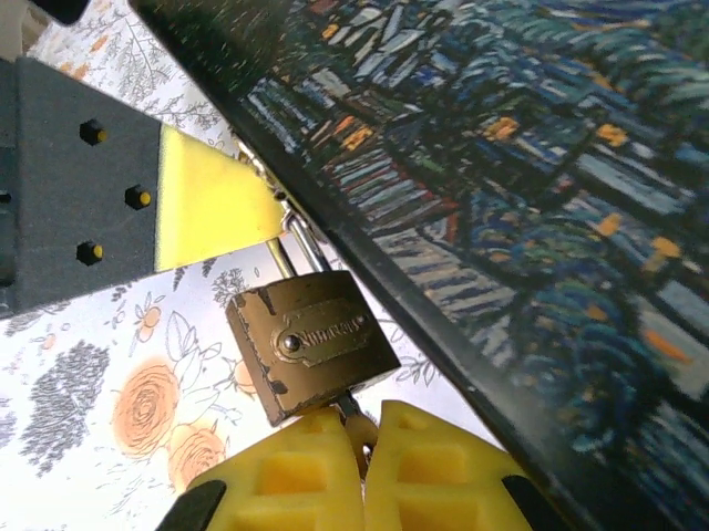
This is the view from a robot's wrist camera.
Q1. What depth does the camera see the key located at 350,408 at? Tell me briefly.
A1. 0.086 m from the camera.

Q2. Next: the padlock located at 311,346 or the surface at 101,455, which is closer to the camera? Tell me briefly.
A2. The padlock located at 311,346, it seems.

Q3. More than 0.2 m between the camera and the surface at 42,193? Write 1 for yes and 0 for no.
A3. 0

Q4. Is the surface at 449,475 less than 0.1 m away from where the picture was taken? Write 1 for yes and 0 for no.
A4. 1

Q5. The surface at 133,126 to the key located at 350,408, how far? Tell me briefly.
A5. Looks like 0.080 m.

